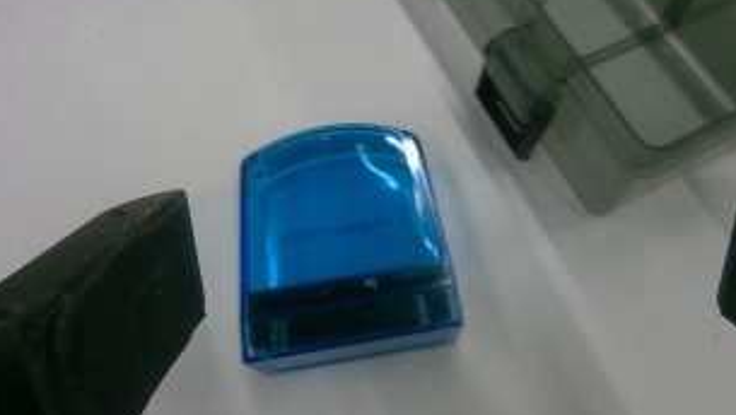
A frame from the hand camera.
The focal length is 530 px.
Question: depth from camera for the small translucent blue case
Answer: 12.6 centimetres

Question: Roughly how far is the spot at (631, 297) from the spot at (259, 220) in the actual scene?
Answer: 9.9 centimetres

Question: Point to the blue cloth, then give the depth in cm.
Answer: I can't find the blue cloth in this picture.

